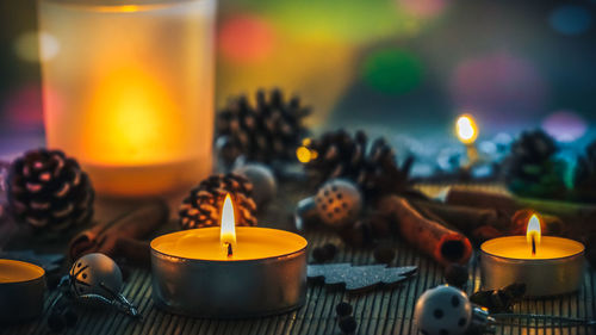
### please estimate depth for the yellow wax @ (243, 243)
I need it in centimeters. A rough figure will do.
approx. 40 cm

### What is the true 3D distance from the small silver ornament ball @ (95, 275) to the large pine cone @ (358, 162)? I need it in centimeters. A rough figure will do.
approx. 15 cm

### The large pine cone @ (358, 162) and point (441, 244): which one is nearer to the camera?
point (441, 244)

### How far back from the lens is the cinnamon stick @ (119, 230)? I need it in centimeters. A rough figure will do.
approx. 44 cm

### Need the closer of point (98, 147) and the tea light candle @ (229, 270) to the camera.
the tea light candle @ (229, 270)

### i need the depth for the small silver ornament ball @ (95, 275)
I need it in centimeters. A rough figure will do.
approx. 38 cm

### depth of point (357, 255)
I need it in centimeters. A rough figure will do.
approx. 44 cm

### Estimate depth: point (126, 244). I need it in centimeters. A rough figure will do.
approx. 43 cm

